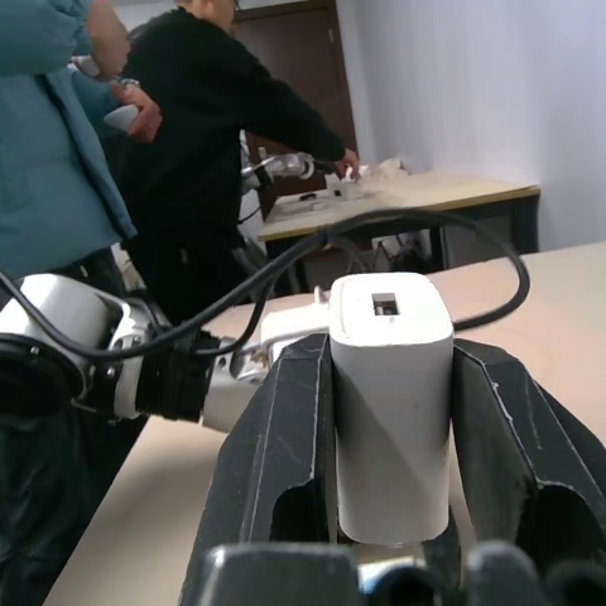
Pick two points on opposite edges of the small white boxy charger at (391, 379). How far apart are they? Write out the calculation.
Actual size ≈ 5.5 cm
Opposite edges: (391, 273), (391, 544)
Size in pixels = 544 - 273 = 271 px
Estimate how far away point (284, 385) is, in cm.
7.6
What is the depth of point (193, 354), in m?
0.30
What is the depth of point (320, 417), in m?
0.07
